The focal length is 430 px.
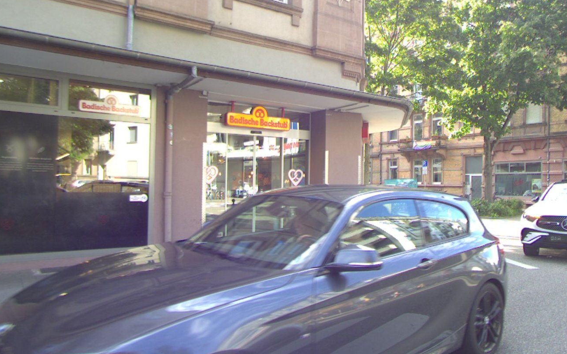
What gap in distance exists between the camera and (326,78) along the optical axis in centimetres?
984

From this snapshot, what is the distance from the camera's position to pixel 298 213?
3478 mm

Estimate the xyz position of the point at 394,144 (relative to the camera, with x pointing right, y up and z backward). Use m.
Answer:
(9.78, 2.72, -37.76)

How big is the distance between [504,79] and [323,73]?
18871 millimetres

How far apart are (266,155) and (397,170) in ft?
79.3

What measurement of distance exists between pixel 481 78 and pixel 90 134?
19.9 meters

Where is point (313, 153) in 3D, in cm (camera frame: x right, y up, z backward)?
(69, 53, -996)

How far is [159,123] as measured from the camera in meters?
7.68

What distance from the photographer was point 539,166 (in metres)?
27.5

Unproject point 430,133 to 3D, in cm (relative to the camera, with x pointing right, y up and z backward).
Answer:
(1137, 324, -3333)

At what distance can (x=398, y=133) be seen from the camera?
37473 millimetres

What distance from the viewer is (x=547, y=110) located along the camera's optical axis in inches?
1062

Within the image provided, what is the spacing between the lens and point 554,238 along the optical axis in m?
8.45

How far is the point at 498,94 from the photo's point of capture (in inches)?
907

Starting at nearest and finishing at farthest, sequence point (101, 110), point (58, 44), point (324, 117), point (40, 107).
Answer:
1. point (58, 44)
2. point (40, 107)
3. point (101, 110)
4. point (324, 117)

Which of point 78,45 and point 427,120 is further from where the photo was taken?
point 427,120

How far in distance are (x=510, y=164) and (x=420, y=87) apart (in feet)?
59.5

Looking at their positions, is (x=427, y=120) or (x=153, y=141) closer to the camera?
(x=153, y=141)

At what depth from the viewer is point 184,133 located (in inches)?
312

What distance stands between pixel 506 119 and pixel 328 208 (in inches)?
1182

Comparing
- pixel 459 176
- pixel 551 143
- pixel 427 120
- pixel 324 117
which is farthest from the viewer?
pixel 427 120

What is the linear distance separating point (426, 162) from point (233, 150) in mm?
21078

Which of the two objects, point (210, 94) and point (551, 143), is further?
point (551, 143)
